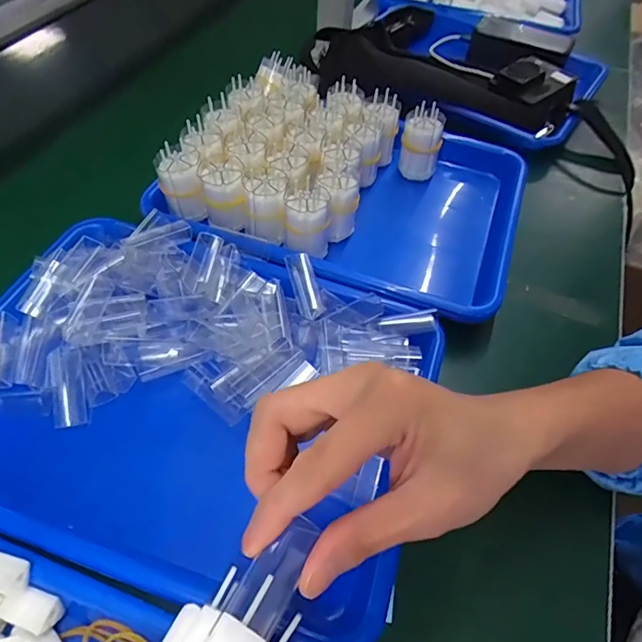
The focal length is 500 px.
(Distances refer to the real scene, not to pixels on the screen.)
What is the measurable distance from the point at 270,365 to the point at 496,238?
0.297m

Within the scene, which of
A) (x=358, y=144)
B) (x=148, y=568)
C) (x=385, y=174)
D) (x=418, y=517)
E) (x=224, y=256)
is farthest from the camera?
(x=385, y=174)

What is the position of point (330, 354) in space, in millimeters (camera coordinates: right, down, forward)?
(7, 25, 372)

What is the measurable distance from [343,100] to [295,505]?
0.438m

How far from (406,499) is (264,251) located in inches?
10.17

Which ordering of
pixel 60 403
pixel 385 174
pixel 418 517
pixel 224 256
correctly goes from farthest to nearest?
pixel 385 174
pixel 224 256
pixel 60 403
pixel 418 517

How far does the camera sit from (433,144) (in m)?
0.488

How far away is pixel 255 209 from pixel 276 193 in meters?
0.022

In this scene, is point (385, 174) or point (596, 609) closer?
point (596, 609)

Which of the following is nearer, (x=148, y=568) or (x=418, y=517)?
(x=418, y=517)

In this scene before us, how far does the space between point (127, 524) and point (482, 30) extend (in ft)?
2.493

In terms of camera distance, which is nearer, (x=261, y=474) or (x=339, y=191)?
(x=261, y=474)

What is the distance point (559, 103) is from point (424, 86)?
165mm

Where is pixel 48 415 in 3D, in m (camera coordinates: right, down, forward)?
(-0.189, 0.065, 0.343)

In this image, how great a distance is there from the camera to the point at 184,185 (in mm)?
426

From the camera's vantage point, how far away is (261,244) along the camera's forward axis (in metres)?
0.412

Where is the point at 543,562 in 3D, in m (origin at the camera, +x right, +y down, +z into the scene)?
(0.207, 0.225, 0.462)

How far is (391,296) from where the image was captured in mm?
401

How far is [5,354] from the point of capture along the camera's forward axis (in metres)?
0.355

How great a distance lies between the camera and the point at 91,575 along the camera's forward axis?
270 millimetres

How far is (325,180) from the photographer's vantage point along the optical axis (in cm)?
42.5

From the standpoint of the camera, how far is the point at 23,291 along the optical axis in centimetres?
37.7

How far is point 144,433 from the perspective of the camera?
13.91 inches
